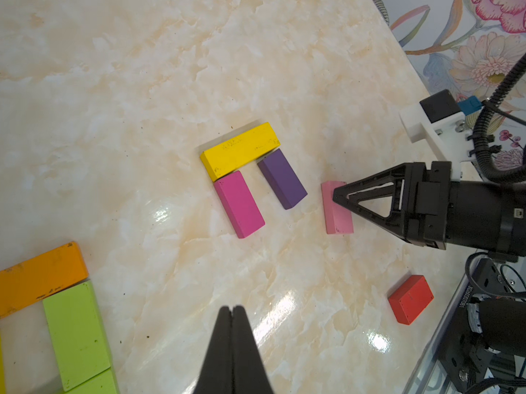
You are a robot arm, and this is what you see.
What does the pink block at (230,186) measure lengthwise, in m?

0.060

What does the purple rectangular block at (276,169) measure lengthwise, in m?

0.059

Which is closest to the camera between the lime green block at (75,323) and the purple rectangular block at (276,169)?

lime green block

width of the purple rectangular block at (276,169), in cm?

3.2

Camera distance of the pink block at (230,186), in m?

0.244

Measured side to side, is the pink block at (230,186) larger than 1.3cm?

yep

